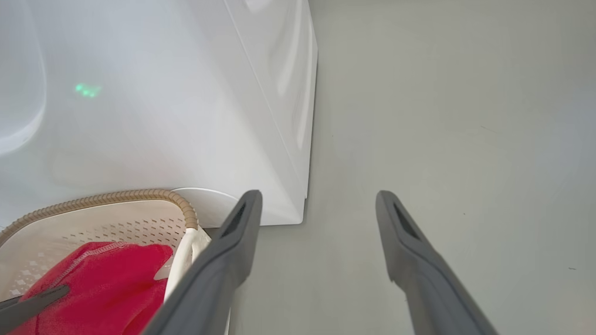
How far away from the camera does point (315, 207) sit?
428 mm

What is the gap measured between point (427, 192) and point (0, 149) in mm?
451

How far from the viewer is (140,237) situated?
35.3 cm

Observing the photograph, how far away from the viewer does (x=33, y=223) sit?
332mm

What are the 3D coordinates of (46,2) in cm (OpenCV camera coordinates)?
(-14.0, -9.2, 16.4)

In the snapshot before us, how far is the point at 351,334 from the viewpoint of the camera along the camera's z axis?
0.31 meters

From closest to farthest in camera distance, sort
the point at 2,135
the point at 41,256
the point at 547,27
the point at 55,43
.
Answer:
the point at 55,43
the point at 2,135
the point at 41,256
the point at 547,27

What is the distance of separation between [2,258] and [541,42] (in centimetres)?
86.6

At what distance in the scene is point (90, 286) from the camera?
1.042 ft

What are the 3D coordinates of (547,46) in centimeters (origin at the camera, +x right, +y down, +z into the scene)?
(44.1, -21.6, 48.9)

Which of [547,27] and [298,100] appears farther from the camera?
[547,27]

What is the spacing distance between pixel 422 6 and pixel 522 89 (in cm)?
34.8

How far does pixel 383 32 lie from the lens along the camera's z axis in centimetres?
65.3

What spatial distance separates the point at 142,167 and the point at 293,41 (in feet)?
0.85

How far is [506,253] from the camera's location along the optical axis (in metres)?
0.31

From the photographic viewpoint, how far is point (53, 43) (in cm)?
18.4

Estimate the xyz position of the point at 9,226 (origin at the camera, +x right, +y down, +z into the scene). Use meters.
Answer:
(-0.331, 0.067, 0.336)

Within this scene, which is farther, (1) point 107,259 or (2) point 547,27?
(2) point 547,27

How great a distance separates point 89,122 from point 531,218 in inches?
17.94

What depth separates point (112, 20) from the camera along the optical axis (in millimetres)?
171

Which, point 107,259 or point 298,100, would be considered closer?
point 107,259

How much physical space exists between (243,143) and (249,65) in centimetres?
6.4

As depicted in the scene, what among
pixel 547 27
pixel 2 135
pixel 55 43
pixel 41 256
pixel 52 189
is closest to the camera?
pixel 55 43
